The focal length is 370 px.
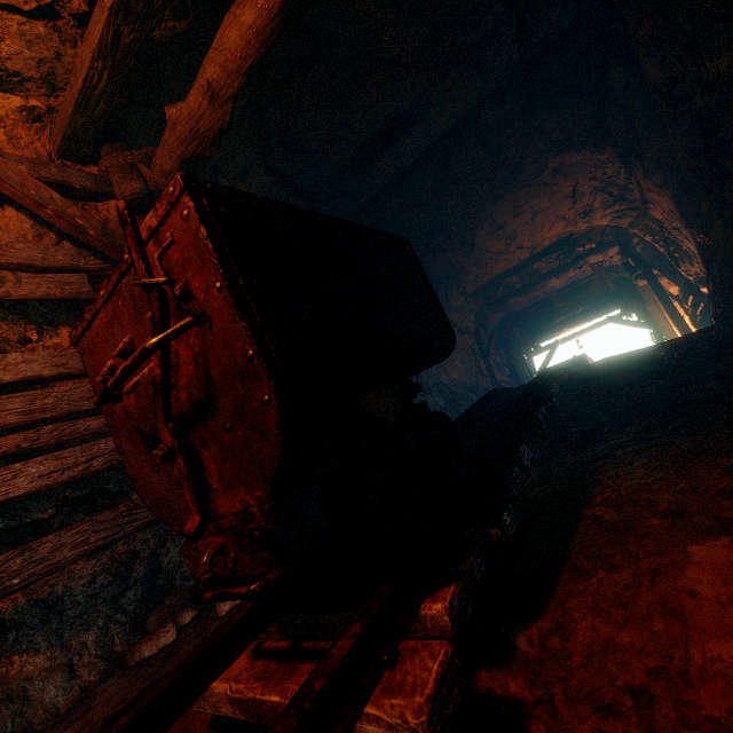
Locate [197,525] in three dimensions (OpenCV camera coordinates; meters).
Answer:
(-0.54, 0.50, 1.16)

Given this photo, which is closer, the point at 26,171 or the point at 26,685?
the point at 26,685

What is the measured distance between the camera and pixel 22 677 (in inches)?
89.7

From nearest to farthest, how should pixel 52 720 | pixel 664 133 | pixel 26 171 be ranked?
pixel 52 720 < pixel 26 171 < pixel 664 133

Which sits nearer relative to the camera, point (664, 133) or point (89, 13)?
point (89, 13)

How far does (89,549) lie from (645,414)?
4.20 m

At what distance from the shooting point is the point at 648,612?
42.0 inches

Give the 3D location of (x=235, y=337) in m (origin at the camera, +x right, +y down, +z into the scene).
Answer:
(-0.37, -0.08, 1.02)

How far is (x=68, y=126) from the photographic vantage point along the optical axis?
3141 millimetres

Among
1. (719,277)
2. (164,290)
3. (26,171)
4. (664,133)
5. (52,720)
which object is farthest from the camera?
(664,133)

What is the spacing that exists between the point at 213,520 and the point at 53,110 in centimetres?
403

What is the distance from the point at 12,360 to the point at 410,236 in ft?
22.9

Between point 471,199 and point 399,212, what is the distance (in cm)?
149

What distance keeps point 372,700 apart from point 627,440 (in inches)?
96.0

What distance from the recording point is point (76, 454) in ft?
9.00

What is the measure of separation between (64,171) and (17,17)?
1.04 meters

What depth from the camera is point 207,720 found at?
152cm

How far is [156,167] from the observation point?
137 inches

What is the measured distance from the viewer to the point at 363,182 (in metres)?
6.39

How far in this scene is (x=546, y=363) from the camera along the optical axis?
16.1 metres

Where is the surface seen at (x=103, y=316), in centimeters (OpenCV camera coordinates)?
(-100, -19, 139)

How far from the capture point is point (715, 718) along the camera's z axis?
77 centimetres
